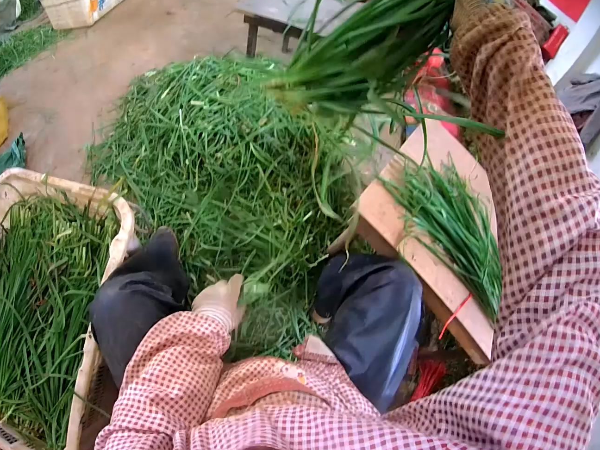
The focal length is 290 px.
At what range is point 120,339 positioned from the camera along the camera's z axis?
322 mm

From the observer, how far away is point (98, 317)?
0.33m

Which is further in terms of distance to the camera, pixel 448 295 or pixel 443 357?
pixel 443 357

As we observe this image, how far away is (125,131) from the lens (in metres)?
0.91

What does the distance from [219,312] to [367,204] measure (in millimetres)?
360

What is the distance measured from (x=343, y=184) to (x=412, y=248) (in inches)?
20.76

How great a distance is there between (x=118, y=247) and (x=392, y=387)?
0.57 metres

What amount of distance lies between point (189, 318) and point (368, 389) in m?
0.32

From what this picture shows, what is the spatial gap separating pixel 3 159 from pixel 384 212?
1423 mm

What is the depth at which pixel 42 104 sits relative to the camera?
88.8 centimetres

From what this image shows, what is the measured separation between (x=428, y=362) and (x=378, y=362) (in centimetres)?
60.3

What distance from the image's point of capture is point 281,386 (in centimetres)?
34.1

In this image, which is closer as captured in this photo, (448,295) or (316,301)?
(448,295)

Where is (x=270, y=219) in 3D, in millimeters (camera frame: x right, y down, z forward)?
(-82, -15, 805)

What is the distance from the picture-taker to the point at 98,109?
937 mm

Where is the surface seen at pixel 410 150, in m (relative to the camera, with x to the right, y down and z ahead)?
(0.296, -0.194, 0.694)

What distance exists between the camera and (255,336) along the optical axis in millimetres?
723

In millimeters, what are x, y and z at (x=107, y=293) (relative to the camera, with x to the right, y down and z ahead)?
(-288, 103, 349)

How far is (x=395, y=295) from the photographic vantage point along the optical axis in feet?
1.57

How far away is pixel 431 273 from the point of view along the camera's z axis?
554 millimetres
